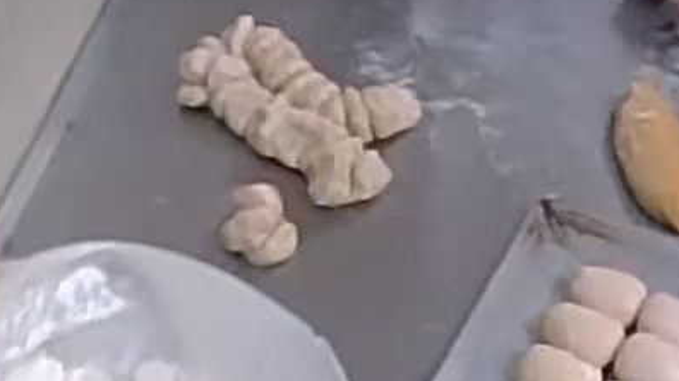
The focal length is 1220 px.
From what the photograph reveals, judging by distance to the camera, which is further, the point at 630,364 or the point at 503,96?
the point at 503,96

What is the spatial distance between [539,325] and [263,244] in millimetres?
196

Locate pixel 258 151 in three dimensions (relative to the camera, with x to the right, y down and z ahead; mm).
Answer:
(-60, -29, 906)

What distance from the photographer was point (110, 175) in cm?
95.2

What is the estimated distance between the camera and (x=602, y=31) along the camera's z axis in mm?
990

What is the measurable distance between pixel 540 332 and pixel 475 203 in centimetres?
15.1

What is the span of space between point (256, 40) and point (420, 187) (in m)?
0.19

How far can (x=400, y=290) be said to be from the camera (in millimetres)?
826

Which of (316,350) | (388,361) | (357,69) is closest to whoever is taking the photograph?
(316,350)

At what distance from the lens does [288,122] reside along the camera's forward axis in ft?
2.95

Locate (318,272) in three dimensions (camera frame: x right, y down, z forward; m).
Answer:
(-0.014, 0.055, 0.828)

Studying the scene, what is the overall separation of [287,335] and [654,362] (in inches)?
9.11

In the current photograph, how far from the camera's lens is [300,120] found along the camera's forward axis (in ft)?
2.94

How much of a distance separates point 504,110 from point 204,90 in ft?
0.76

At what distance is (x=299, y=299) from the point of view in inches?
32.38

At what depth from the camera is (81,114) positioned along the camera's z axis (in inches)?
37.21

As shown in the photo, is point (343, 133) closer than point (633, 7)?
Yes

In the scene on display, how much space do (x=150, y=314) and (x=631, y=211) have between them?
33.9 cm

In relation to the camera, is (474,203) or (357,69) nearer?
(474,203)

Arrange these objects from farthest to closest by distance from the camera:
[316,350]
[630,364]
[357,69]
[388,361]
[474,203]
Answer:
[357,69] → [474,203] → [388,361] → [630,364] → [316,350]

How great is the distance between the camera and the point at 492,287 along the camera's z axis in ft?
2.65

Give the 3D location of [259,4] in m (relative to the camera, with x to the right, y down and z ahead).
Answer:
(-0.084, -0.197, 1.288)

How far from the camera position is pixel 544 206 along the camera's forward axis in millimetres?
848
